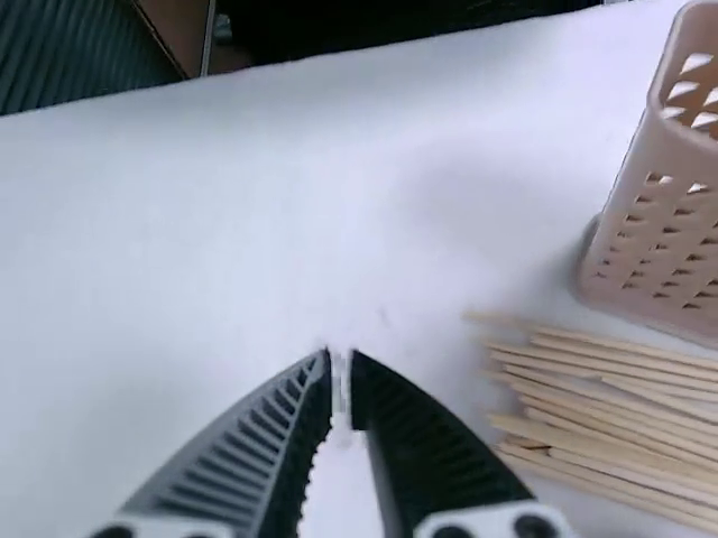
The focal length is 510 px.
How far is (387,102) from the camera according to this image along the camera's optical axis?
1.174ft

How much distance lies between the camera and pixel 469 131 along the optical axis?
1.120 feet

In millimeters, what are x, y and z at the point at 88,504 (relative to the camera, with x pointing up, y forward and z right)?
(-137, 288, -146)

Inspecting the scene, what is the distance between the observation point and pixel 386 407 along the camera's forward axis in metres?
0.11

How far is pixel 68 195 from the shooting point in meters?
0.36

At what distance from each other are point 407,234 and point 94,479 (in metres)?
0.23

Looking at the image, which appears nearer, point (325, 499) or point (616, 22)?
point (325, 499)

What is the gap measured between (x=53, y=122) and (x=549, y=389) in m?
0.39

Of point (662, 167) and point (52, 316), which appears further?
point (52, 316)

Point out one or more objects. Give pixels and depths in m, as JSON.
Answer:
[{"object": "chopsticks", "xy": [605, 404], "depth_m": 0.272}]

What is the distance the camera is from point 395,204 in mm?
330

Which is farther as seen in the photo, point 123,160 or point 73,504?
point 123,160

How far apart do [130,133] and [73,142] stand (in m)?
0.04

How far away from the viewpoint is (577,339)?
0.28 m

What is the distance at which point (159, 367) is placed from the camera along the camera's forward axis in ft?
1.02

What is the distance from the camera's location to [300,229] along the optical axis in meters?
0.33

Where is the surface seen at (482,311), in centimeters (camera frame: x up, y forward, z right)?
(-2.8, 29.8, 7.9)

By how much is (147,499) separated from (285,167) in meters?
0.29
